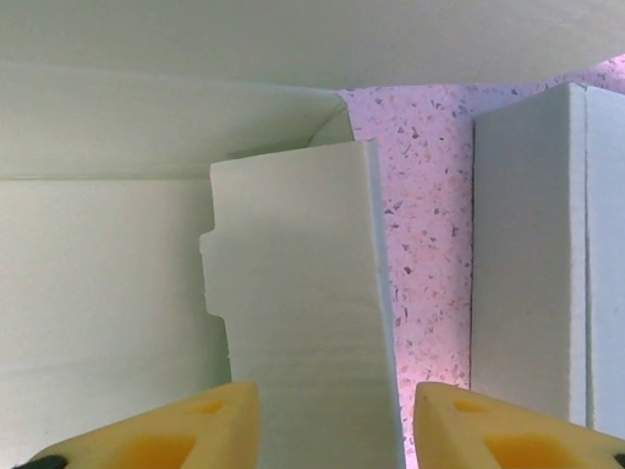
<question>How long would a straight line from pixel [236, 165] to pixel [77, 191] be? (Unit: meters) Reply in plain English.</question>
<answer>Pixel [236, 165] and pixel [77, 191] are 0.041 m apart.</answer>
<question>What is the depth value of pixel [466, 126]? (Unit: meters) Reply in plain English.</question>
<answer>Measured from the camera, pixel [466, 126] is 0.166 m away.</answer>
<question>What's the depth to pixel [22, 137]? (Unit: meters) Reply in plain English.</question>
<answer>The picture puts pixel [22, 137] at a depth of 0.109 m.</answer>
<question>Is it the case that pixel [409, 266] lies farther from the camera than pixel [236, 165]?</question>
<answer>yes</answer>
